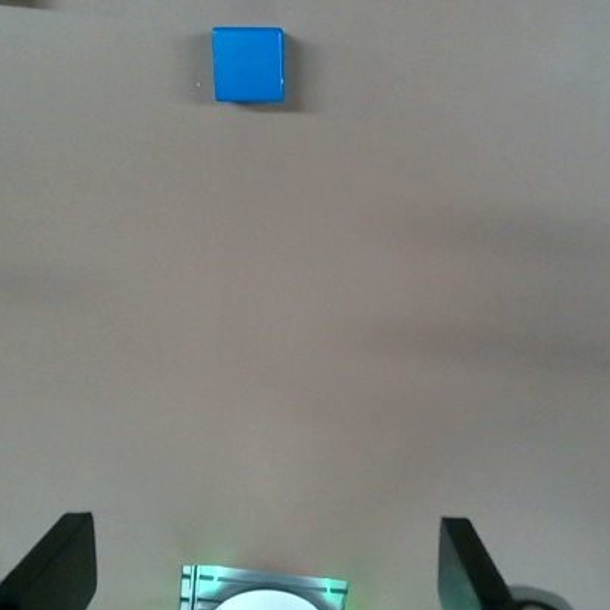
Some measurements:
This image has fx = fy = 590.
Question: from the fingertips, is the small plain blue cube at 250,53 under 19 cm away
True or false?
Answer: False.

